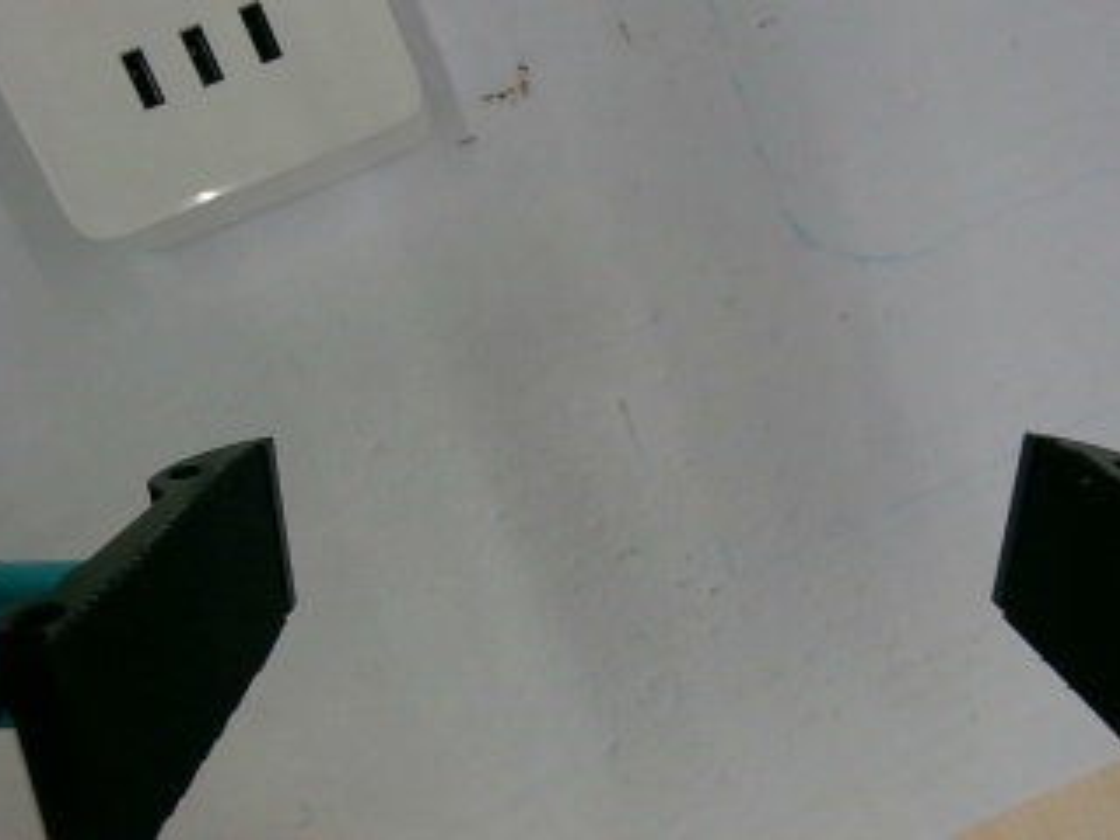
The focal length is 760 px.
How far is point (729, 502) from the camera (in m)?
0.229
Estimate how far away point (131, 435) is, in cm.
20.7
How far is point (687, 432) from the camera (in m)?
0.224
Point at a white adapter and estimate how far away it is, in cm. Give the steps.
Pixel: (197, 106)
Edge pixels: (19, 122), (425, 122)
Span in the image = 425 − 19 = 406 px
Actual span ≈ 8.8 cm
Depth = focal length × actual span / span in the image = 760 × 8.8 / 406 = 16.5 cm
